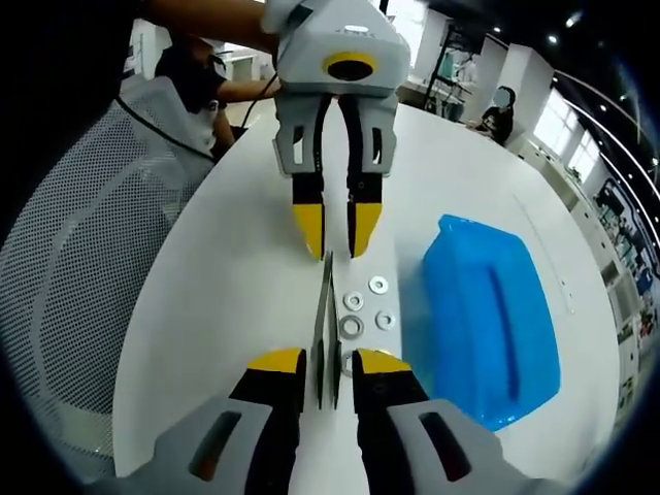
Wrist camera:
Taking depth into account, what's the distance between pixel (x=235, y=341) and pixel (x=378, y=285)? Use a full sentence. The estimated distance from pixel (x=378, y=285) to pixel (x=235, y=341) is 121 millimetres.
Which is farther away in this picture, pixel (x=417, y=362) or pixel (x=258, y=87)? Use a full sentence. Seen from the camera, of pixel (x=417, y=362) and pixel (x=258, y=87) the further one is pixel (x=258, y=87).
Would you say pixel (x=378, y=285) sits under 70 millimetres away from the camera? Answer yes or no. no
